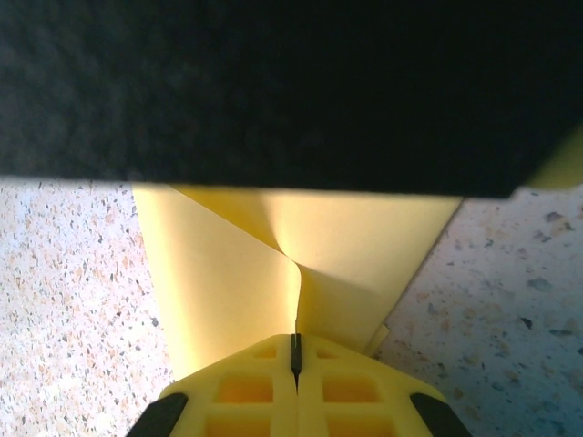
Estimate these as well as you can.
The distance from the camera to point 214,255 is four inches.
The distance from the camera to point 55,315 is seven inches.
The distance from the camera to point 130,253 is six inches.
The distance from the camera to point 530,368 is three inches.
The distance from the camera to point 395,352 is three inches.
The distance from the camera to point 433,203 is three inches.
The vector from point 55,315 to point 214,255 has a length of five inches.
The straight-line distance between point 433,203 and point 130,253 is five inches.
